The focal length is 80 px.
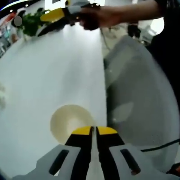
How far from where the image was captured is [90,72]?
295mm

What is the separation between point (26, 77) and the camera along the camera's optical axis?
0.268 m

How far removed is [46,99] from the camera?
0.227 metres

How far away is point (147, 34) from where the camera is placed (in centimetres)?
157.4

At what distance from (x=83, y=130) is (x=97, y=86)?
0.598ft

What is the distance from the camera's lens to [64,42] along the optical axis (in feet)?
1.402

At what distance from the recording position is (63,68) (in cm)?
29.8

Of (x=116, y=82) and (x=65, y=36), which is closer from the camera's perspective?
(x=116, y=82)

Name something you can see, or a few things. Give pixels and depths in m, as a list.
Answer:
- white tabletop [38, 71]: 0.287 m

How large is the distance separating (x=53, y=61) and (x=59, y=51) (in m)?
0.088

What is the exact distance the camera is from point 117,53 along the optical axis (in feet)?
0.965

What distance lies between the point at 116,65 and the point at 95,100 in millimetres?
172

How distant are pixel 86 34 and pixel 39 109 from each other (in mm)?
597

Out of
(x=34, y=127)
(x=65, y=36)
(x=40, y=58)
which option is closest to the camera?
(x=34, y=127)

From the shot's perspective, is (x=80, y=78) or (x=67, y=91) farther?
(x=80, y=78)

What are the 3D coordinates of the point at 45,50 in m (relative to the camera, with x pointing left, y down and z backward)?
(0.264, -0.231, -0.375)

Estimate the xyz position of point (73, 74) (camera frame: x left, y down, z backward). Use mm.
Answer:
(61, -55, -283)

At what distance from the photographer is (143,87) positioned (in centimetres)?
18.7
